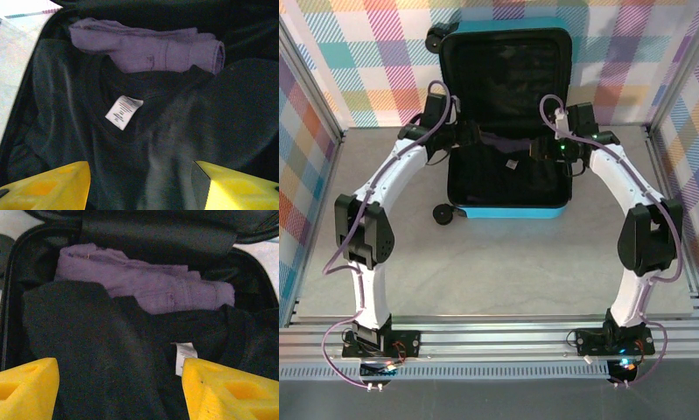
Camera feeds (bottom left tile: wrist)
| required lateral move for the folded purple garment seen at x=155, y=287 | right |
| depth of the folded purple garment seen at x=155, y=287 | 30.1 cm |
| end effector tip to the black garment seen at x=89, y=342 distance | 12.2 cm |
